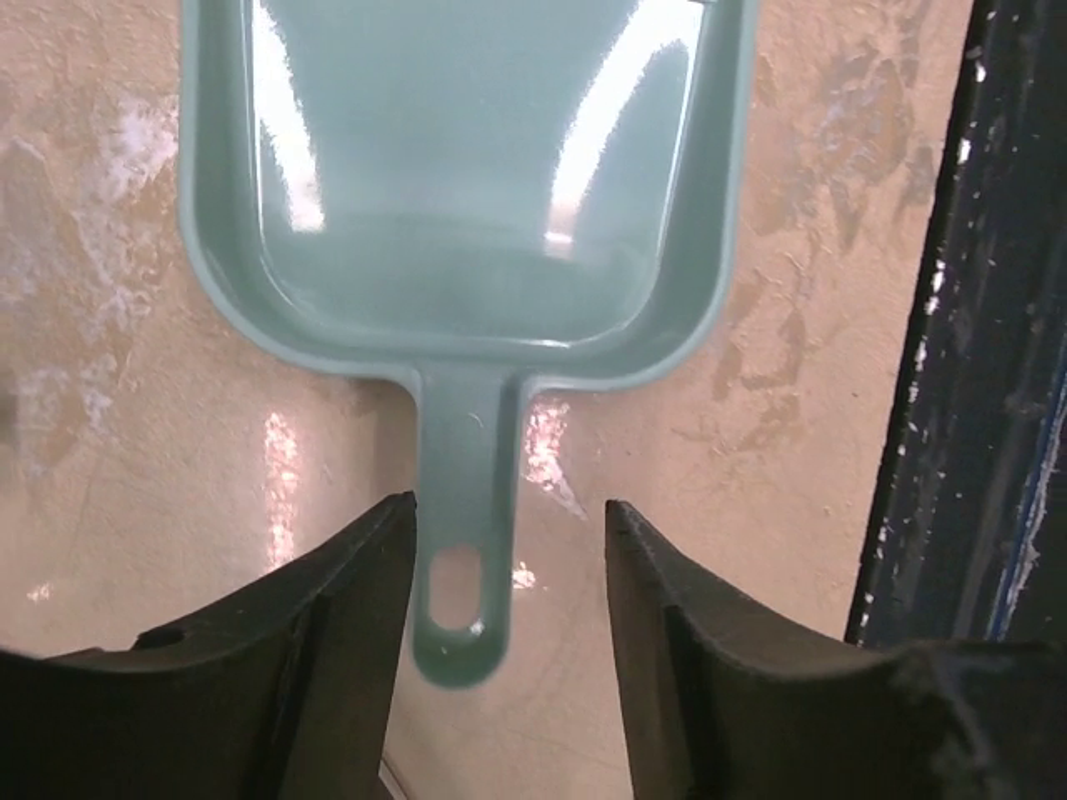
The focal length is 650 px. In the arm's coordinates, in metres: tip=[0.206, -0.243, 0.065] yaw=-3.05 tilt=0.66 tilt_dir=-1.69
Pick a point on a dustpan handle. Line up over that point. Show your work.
Dustpan handle: at (469, 407)
Going straight down, the gripper lands at: (495, 476)
Gap right in the image ~ -0.006 m
Gap up in the image ~ 0.019 m
Image right, in the arm's axes = (cos(yaw), sin(yaw)) = (cos(-3.05), sin(-3.05)) = (-0.996, -0.091)
Image up, in the arm's axes = (-sin(yaw), cos(yaw)) = (0.091, -0.996)
Move = gap right * image right + gap up * image up = -0.006 * (-0.996, -0.091) + 0.019 * (0.091, -0.996) = (0.008, -0.018) m
New position = tip + move = (0.206, -0.243) + (0.008, -0.018) = (0.214, -0.261) m
Distance to move = sqrt(0.008**2 + (-0.018)**2) = 0.01970 m
Lined up already (within 0.02 m)? 0.01970 < 0.02, so yes
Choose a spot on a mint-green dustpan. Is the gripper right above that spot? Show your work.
Mint-green dustpan: at (464, 200)
Going straight down, the gripper lands at: (495, 476)
Gap right in the image ~ -0.005 m
Gap up in the image ~ 0.073 m
Image right, in the arm's axes = (cos(yaw), sin(yaw)) = (cos(-3.05), sin(-3.05)) = (-0.996, -0.091)
Image up, in the arm's axes = (-sin(yaw), cos(yaw)) = (0.091, -0.996)
Move = gap right * image right + gap up * image up = -0.005 * (-0.996, -0.091) + 0.073 * (0.091, -0.996) = (0.012, -0.072) m
New position = tip + move = (0.206, -0.243) + (0.012, -0.072) = (0.218, -0.315) m
Distance to move = sqrt(0.012**2 + (-0.072)**2) = 0.073 m
Lined up (within 0.02 m)? 0.073 >= 0.02, so no
